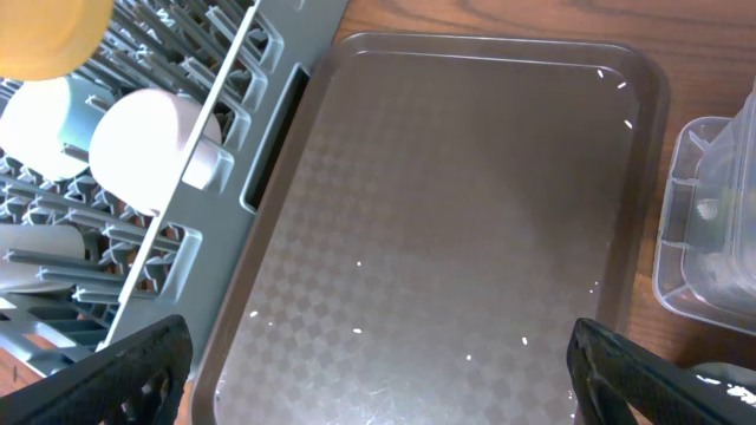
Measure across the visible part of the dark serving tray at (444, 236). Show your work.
Actual span ~ 30.9 cm
Edges: (254, 226), (638, 244)
Apparent span = sqrt((638 - 254)**2 + (244 - 226)**2) = 384 px
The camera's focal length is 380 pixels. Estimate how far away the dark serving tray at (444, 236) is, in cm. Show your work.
Distance from the camera = focal length * actual span / apparent span = 380 * 30.9 / 384 = 30.6 cm
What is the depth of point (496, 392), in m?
0.264
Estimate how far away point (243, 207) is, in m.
0.349
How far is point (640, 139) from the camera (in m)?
0.280
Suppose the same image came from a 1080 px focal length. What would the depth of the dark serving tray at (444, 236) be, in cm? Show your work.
Distance from the camera = focal length * actual span / apparent span = 1080 * 30.9 / 384 = 86.9 cm
